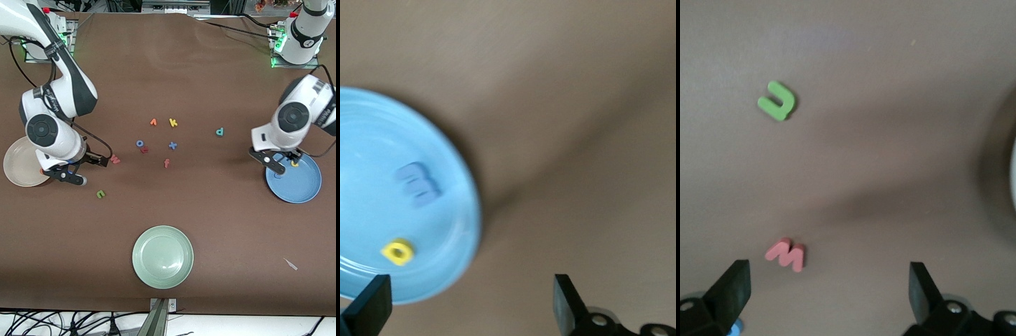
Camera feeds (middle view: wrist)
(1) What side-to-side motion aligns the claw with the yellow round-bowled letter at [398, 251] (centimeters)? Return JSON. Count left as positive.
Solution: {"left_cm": 7.7}
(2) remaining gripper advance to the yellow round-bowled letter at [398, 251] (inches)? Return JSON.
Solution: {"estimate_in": 3.8}
